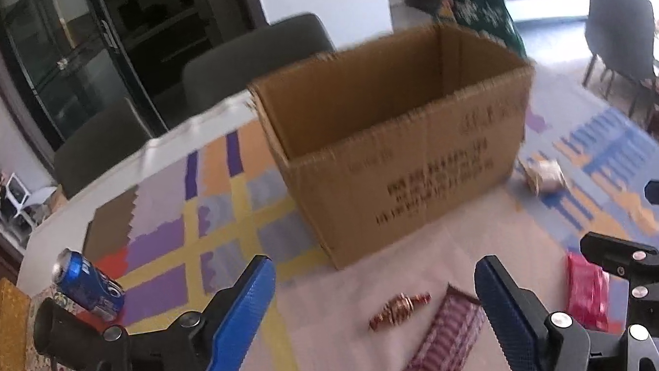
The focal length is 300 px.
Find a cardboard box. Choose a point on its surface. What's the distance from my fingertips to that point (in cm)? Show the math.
Where the fingertips would meet: at (374, 257), depth ~ 13.1 cm
Cardboard box: at (387, 132), depth ~ 19.8 cm
Ahead = object depth - fingertip depth = 19.8 - 13.1 = 6.7 cm
Right of the fingertips ~ 0.9 cm
Down from the fingertips ~ -6.6 cm
Total distance = sqrt(ahead**2 + right**2 + down**2) = sqrt(6.7**2 + 0.9**2 + (-6.6)**2) = 9.4 cm
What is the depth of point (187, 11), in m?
2.28
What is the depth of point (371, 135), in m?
0.19
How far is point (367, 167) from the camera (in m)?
0.21
